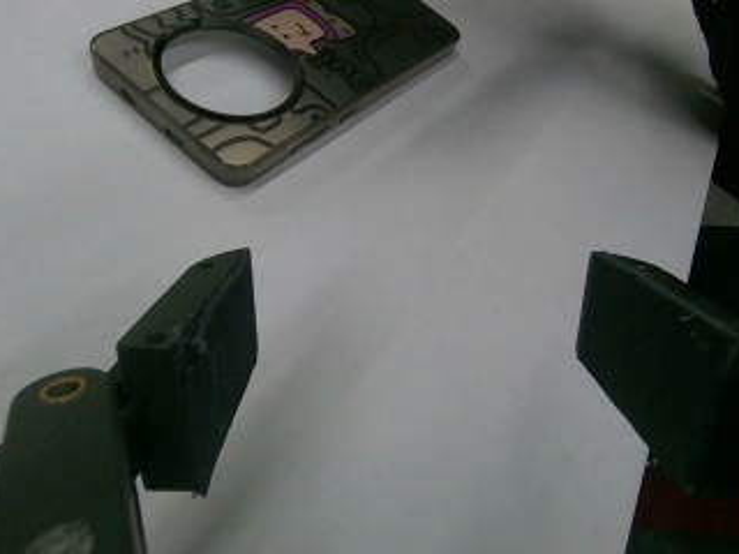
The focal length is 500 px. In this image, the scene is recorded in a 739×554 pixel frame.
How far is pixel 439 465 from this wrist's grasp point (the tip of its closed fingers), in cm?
6.0

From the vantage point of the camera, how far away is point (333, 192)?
0.189 metres

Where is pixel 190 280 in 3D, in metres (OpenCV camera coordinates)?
(-0.031, 0.001, 0.087)

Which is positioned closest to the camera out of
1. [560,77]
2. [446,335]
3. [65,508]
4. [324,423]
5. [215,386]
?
[65,508]

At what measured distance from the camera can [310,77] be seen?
203mm

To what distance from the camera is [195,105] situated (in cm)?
17.8

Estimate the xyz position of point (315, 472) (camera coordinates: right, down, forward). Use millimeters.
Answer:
(-15, 53, 134)

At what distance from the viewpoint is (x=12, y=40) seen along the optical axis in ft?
0.592

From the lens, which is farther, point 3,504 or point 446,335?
point 446,335

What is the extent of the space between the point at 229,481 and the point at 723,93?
331mm

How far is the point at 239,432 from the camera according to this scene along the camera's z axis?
0.133m

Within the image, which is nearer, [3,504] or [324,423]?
[3,504]

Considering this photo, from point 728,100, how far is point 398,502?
0.299m

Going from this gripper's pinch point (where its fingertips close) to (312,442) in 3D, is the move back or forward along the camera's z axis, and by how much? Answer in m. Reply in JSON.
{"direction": "forward", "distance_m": 0.026}

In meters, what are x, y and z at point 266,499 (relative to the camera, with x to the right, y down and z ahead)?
(-0.026, 0.057, 0.127)

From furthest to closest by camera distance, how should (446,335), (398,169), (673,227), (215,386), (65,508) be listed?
(673,227) > (398,169) > (446,335) > (215,386) > (65,508)

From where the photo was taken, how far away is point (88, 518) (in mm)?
47

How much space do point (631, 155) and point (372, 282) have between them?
0.599ft

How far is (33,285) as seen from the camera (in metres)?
0.137

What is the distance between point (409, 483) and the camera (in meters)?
0.141

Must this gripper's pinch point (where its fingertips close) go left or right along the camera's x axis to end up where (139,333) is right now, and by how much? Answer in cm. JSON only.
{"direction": "left", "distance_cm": 4.2}

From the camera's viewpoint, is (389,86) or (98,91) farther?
(389,86)

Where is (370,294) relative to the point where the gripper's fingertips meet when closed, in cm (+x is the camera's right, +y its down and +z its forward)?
(-0.9, -0.1, 5.8)

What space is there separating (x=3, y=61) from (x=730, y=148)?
1.253 ft

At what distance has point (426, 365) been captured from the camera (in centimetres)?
16.2

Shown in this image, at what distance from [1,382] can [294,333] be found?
0.249 ft

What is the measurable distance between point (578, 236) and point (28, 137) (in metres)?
0.214
